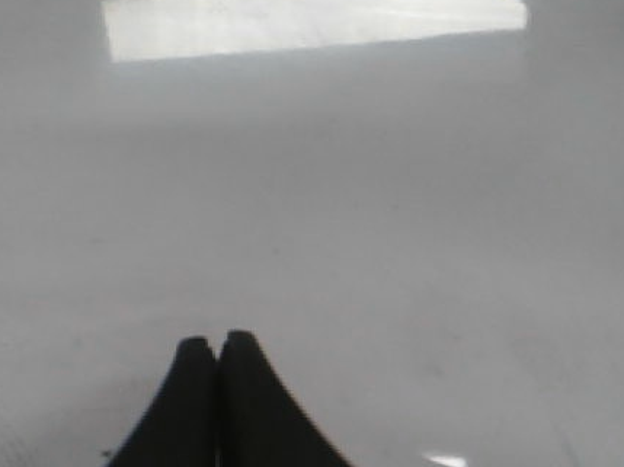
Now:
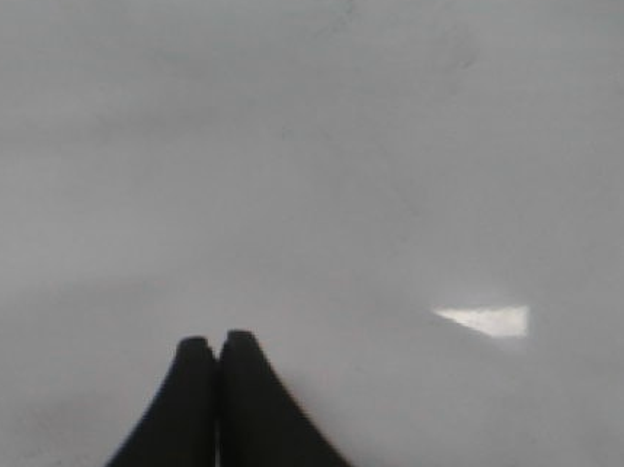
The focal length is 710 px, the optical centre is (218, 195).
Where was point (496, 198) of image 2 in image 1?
[428, 88]
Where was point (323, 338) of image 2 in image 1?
[240, 221]
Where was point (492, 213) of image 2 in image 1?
[423, 102]
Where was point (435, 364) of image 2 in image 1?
[355, 255]
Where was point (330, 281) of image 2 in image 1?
[254, 163]
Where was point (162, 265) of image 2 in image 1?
[77, 134]
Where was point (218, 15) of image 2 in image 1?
out of view
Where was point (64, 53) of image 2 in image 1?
out of view
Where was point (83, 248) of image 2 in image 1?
out of view
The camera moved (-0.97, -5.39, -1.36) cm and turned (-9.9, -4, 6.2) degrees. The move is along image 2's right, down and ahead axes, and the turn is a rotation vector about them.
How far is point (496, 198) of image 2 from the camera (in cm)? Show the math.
Same point in image 1: (428, 88)
Lens distortion: small
Corrected for the turn = (428, 88) rotated by (9.9, 4, -6.2) degrees = (474, -73)
Disparity in y = -73 - 198 = -271 px
Pixels from centre = -73 - 195 = -268 px
Depth = (focal length * move down - pixels from centre * move ahead) / disparity = (710 * (-5.39) - (-268) * (-1.36)) / (-271) = (-3826.9 - 364.48) / (-271) = -4191.38 / (-271) = 15.5 cm
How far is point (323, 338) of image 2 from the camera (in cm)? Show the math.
Same point in image 1: (240, 221)
Lens distortion: small
Corrected for the turn = (240, 221) rotated by (9.9, 4, -6.2) degrees = (286, 92)
Disparity in y = 92 - 338 = -246 px
Pixels from centre = 92 - 195 = -103 px
Depth = (focal length * move down - pixels from centre * move ahead) / disparity = (710 * (-5.39) - (-103) * (-1.36)) / (-246) = (-3826.9 - 140.08) / (-246) = -3966.98 / (-246) = 16.1 cm
